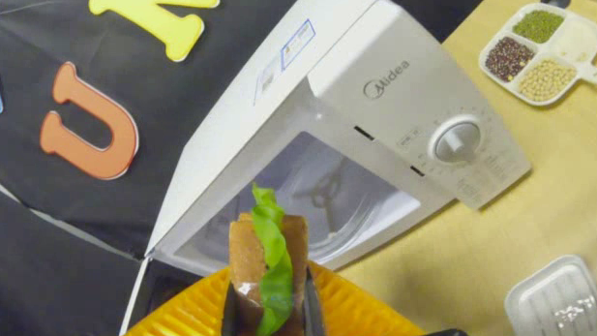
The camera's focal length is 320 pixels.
For this image, determine the depth of the spot at x=420, y=58. Use inches. -> 6.5 inches
For this image, determine the depth of the white microwave at x=381, y=118. Use inches. -> 7.8 inches
For this image, determine the depth of the sandwich at x=267, y=273. Use inches. -> 4.6 inches
For this image, determine the depth of the spot at x=456, y=186. Use inches. -> 10.3 inches
For this image, determine the depth of the spot at x=167, y=123. Use inches. -> 26.5 inches
For this image, determine the depth of the spot at x=509, y=119. Use inches. -> 12.4 inches
